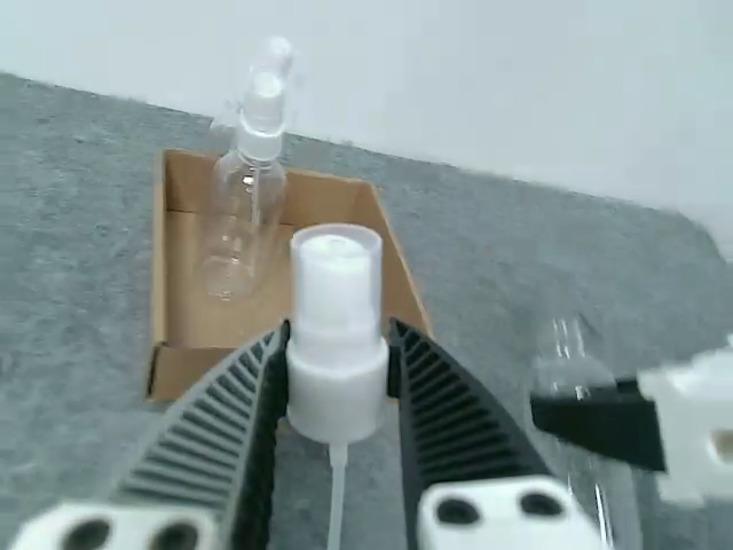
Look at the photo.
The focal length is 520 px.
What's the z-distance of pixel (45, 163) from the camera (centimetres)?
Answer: 37.9 cm
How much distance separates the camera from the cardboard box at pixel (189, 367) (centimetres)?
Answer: 24.4 cm
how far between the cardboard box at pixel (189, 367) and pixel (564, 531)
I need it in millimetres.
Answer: 207 mm
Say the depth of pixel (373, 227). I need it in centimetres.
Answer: 39.8 cm
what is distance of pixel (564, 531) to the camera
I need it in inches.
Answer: 2.7 in
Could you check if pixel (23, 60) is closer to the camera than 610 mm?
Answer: yes
